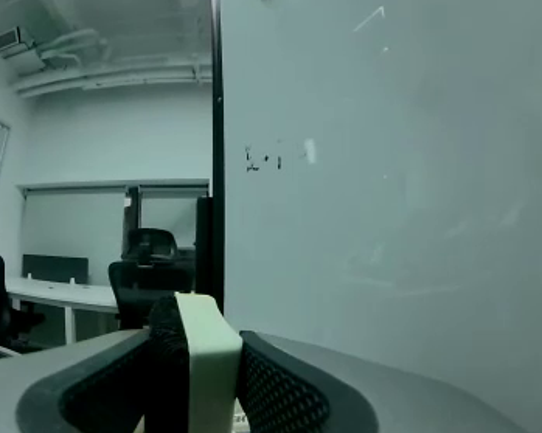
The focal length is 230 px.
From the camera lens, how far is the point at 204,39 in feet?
6.784

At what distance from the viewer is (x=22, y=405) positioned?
0.025 m

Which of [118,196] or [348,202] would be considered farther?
[118,196]

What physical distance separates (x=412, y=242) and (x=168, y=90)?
102.99 inches

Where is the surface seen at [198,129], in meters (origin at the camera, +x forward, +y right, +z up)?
(2.129, -0.674, 0.858)

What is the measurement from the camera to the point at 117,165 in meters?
1.887

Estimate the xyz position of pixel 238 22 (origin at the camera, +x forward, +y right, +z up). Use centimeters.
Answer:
(24.3, -2.5, 23.8)

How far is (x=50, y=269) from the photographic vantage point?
1517 millimetres

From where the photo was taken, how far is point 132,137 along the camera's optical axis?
1.956 meters

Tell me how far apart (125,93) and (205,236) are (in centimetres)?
260.3

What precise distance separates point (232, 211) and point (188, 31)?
2.661 metres

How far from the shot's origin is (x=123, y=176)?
189.3cm

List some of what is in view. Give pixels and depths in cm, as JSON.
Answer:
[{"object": "eraser", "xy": [204, 405], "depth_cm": 7.8}]

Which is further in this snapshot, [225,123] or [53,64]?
[53,64]

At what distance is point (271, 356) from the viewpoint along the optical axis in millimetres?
80

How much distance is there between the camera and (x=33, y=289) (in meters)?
1.172

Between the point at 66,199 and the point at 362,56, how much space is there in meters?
2.652

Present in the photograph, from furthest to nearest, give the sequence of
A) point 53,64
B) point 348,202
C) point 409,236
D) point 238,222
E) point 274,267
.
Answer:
point 53,64 > point 238,222 > point 274,267 > point 348,202 > point 409,236
